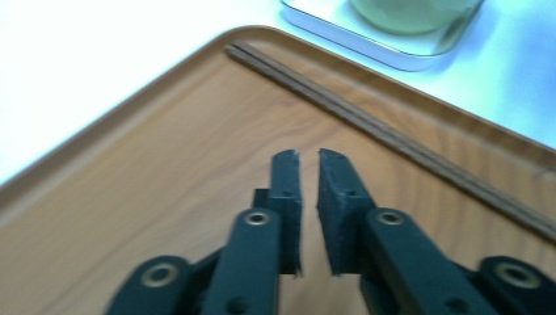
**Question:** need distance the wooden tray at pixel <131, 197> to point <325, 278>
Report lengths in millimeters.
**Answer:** The distance is about 107 millimeters.

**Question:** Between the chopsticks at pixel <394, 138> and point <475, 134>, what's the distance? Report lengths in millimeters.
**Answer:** Approximately 49 millimeters.

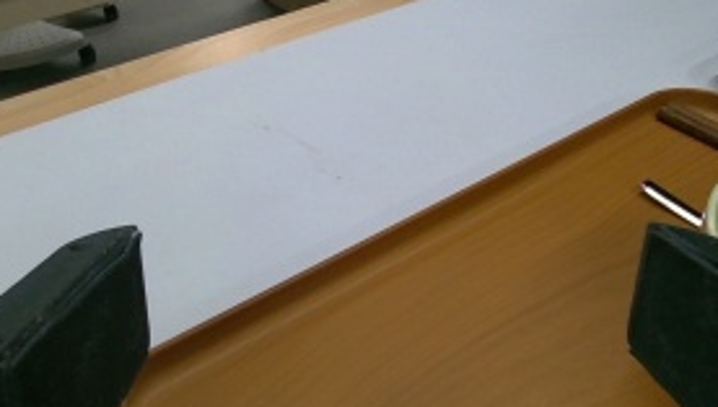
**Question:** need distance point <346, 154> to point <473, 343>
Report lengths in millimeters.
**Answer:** The distance is about 143 millimeters.

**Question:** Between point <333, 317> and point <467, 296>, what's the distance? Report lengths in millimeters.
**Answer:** Approximately 58 millimeters.

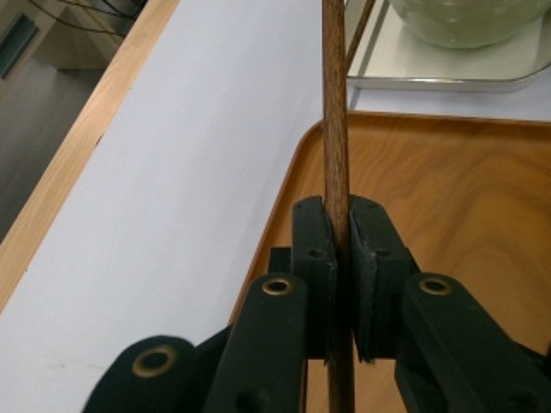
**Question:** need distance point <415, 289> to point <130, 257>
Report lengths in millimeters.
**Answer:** The distance is about 270 millimeters.

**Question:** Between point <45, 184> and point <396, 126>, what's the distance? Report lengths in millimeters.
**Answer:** Approximately 380 millimeters.

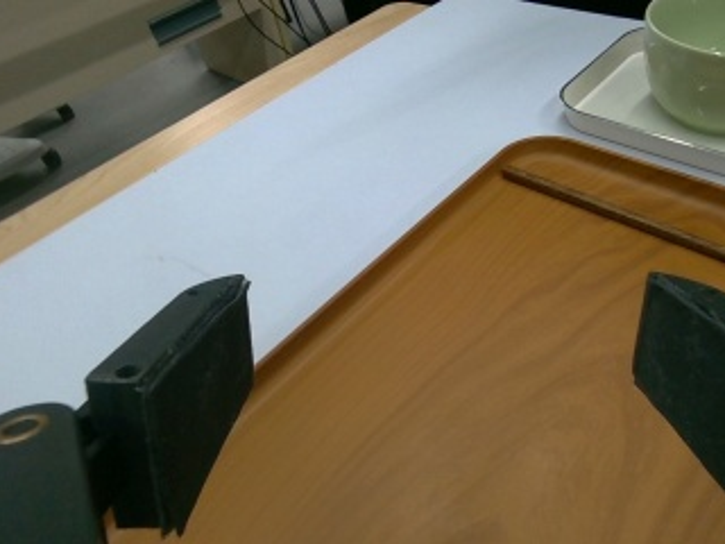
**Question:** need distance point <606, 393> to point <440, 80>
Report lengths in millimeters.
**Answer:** The distance is about 306 millimeters.

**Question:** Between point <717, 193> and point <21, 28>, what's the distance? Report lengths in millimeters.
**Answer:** Approximately 1382 millimeters.

